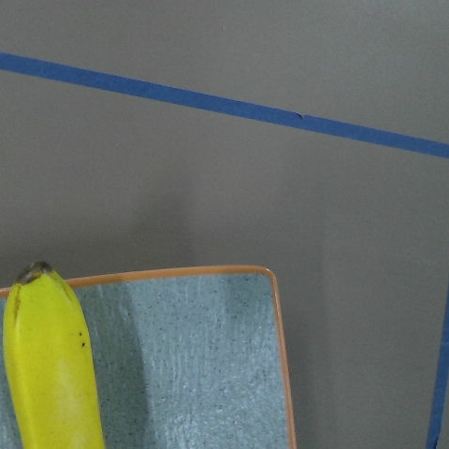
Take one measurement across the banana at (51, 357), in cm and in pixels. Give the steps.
Real span ≈ 3.6 cm
Edge pixels: (5, 364), (91, 352)
Apparent span = sqrt((91 - 5)^2 + (364 - 352)^2) = 87 px
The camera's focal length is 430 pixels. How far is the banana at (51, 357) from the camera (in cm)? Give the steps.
Depth = focal length * real span / apparent span = 430 * 3.6 / 87 = 17.8 cm
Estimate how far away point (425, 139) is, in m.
0.311
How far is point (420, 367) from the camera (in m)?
0.314
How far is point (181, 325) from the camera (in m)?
0.224
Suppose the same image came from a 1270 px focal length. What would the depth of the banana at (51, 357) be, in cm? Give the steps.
Depth = focal length * real span / apparent span = 1270 * 3.6 / 87 = 52.6 cm
